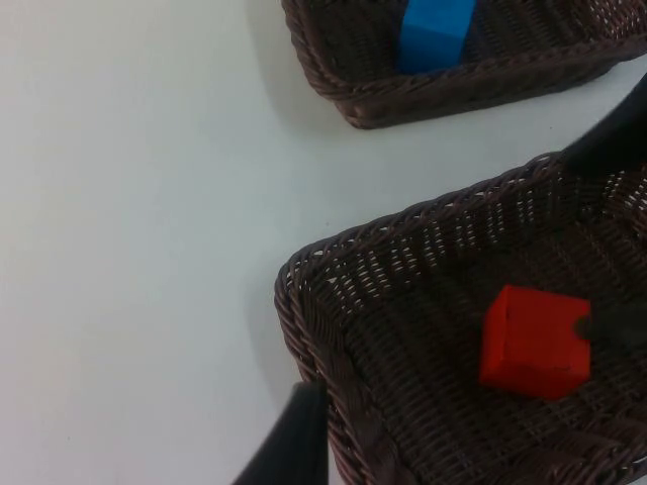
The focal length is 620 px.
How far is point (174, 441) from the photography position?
390mm

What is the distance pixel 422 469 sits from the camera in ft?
1.223

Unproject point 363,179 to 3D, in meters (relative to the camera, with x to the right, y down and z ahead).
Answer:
(0.028, -0.059, 0.487)

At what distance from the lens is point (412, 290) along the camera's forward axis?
16.87 inches

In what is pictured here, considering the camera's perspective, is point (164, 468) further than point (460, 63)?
No

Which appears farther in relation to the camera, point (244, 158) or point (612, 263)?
point (244, 158)

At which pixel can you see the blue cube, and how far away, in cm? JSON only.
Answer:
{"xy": [436, 32], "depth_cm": 47.1}

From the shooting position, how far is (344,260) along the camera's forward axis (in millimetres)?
394

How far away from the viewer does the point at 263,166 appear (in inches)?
19.44

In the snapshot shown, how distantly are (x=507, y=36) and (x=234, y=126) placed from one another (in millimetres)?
249

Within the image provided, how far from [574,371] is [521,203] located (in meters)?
0.124

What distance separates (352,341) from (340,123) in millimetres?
196

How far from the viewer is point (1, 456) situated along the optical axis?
38.5 centimetres

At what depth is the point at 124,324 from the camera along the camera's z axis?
16.82 inches

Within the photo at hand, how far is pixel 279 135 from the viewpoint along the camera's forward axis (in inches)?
20.02

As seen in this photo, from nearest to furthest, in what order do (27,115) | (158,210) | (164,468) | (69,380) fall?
(164,468)
(69,380)
(158,210)
(27,115)

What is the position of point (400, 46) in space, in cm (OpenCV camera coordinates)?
(5.8, -16.5, 49.5)

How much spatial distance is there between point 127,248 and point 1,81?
212 mm
